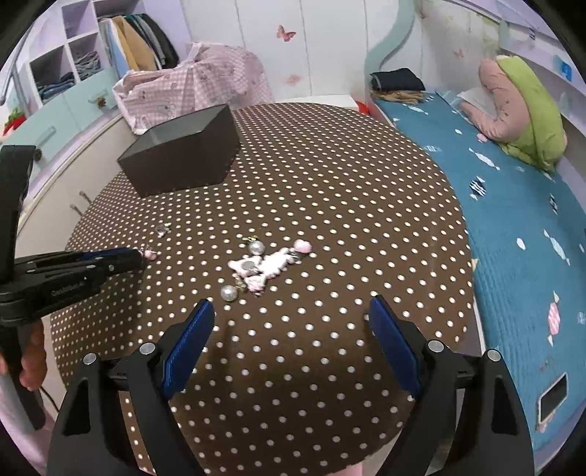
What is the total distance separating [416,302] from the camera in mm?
133

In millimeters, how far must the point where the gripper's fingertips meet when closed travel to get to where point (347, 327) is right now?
40

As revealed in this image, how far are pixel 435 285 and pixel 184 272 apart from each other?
7.88 inches

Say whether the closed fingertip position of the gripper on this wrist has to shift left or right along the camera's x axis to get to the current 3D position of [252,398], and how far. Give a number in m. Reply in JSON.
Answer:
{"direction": "left", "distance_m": 0.023}

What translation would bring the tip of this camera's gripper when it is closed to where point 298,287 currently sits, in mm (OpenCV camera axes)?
(6, -6, 28)

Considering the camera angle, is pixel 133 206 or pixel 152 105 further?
pixel 152 105

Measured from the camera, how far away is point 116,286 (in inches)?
7.23

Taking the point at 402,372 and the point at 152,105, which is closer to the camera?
the point at 402,372

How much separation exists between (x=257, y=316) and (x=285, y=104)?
0.415 metres

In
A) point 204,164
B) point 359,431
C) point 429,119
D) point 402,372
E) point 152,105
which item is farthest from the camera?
point 429,119

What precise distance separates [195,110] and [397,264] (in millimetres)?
944

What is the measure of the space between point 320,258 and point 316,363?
7.7 centimetres

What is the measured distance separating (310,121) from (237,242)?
24.8cm

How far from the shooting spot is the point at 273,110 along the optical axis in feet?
1.267

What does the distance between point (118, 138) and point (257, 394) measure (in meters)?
1.185

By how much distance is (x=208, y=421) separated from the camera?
0.105m

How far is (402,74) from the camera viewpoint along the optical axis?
975 millimetres

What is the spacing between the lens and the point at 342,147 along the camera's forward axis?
0.260 meters

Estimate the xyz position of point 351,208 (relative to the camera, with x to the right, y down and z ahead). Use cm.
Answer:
(5.6, -3.1, 19.4)

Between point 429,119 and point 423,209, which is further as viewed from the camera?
point 429,119

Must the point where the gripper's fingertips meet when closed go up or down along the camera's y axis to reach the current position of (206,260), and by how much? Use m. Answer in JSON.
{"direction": "up", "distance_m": 0.022}

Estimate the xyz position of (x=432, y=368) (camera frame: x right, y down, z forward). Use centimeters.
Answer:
(4.9, 4.3, 5.8)

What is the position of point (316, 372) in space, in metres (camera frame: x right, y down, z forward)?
(0.017, 0.076, 0.119)

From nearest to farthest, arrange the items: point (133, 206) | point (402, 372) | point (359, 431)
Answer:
point (402, 372) < point (359, 431) < point (133, 206)

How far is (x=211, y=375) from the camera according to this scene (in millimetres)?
126

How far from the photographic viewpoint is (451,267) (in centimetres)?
14.1

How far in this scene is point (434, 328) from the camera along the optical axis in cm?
11.9
